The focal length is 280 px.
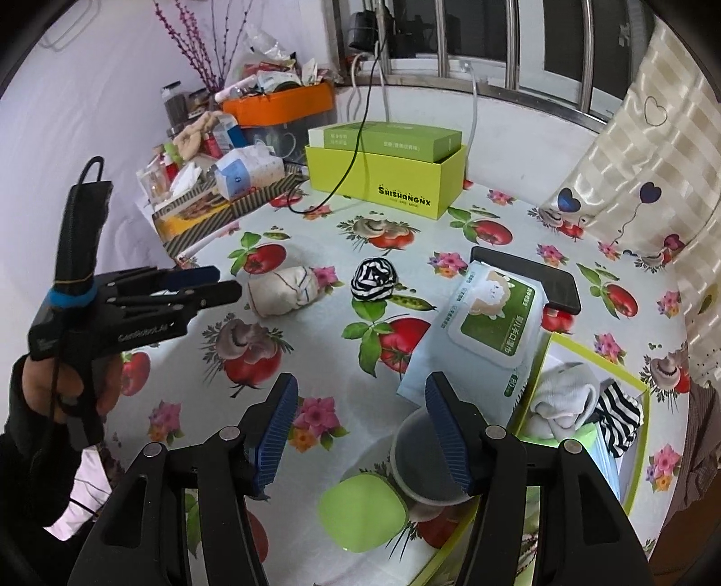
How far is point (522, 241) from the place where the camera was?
37.6 cm

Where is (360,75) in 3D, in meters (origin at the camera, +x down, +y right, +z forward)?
(-0.541, 0.001, 0.482)

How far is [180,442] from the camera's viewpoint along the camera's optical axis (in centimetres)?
21.1

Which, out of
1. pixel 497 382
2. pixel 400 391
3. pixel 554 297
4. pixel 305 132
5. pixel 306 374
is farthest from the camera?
pixel 305 132

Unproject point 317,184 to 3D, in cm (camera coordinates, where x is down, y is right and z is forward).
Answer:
(-24.0, -8.3, 50.7)

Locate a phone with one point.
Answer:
[536, 275]

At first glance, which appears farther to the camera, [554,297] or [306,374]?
[554,297]

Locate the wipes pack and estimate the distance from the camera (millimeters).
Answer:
(489, 320), 203 millimeters

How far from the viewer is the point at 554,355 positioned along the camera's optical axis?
23.5cm

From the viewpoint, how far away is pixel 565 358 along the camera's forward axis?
0.743ft

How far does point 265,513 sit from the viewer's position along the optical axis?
0.563 ft

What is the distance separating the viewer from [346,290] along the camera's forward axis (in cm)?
32.8

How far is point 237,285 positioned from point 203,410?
0.139 meters

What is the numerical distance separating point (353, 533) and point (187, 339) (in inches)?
11.44

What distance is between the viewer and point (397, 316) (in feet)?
0.975

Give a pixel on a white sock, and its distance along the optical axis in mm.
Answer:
[563,401], 167 mm

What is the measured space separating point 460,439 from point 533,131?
522mm

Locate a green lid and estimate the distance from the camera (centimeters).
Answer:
(363,514), 12.7 centimeters

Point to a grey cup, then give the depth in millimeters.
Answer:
(419, 455), 152 millimeters

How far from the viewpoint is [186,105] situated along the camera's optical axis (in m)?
0.671

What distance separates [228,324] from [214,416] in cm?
11.6
